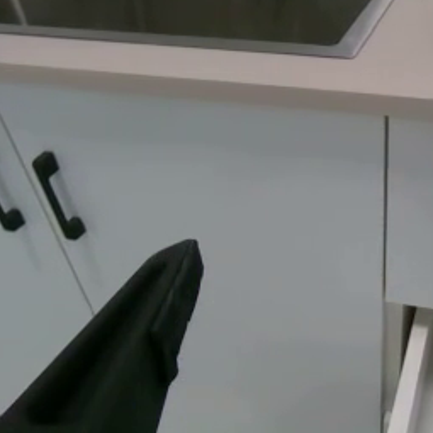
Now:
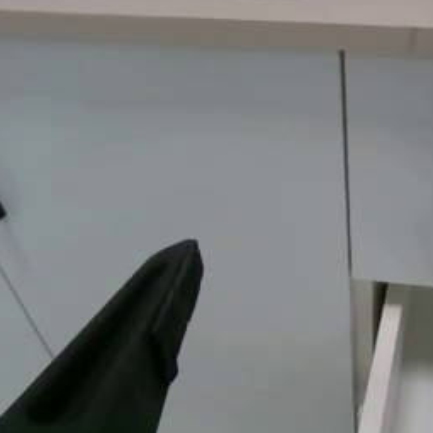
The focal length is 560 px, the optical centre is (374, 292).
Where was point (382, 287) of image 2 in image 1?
[411, 310]
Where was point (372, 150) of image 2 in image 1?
[409, 195]
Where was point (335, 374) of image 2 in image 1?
[365, 383]
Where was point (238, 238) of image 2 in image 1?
[287, 262]
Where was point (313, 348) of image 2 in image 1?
[347, 360]
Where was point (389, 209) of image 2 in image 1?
[422, 245]
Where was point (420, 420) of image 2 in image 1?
out of view
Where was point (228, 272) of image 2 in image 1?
[276, 290]
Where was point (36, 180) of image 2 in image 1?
[116, 205]
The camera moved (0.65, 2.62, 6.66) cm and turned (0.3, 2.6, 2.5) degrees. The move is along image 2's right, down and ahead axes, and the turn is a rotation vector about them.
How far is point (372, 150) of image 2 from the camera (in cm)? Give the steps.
Same point in image 1: (409, 195)
Lens distortion: small
Without the rotation = (409, 195) rotated by (-0.3, -2.6, -2.5) degrees = (379, 197)
Disparity in y = 197 - 150 = 47 px
Pixels from centre = 197 - 292 = -95 px
Depth = (focal length · move down - pixels from centre · move ahead) / disparity = (560 · 2.62 - (-95) · 6.66) / 47 = (1467.2 - (-632.7)) / 47 = 2099.9 / 47 = 44.7 cm
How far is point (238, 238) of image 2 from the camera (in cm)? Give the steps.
Same point in image 1: (287, 262)
Lens distortion: small
Without the rotation = (287, 262) rotated by (-0.3, -2.6, -2.5) degrees = (260, 269)
Disparity in y = 269 - 238 = 31 px
Pixels from centre = 269 - 292 = -23 px
Depth = (focal length · move down - pixels from centre · move ahead) / disparity = (560 · 2.62 - (-23) · 6.66) / 31 = (1467.2 - (-153.18)) / 31 = 1620.38 / 31 = 52.3 cm
